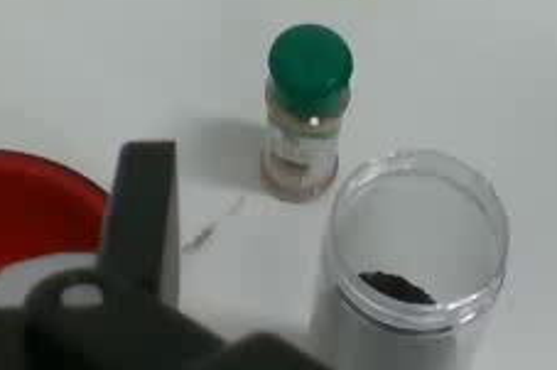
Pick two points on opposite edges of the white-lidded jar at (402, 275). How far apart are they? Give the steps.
Physical span ≈ 5.9 cm
Edges: (325, 246), (490, 309)
Span in the image = sqrt((490 - 325)^2 + (309 - 246)^2) = 177 px
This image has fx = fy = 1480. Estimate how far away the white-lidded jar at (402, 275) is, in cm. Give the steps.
Distance = focal length * physical span / span in the image = 1480 * 5.9 / 177 = 49.3 cm
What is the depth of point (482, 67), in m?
0.754
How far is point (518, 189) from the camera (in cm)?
71.5
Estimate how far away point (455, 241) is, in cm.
50.7
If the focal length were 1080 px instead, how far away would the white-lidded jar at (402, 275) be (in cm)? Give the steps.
Distance = focal length * physical span / span in the image = 1080 * 5.9 / 177 = 36.0 cm
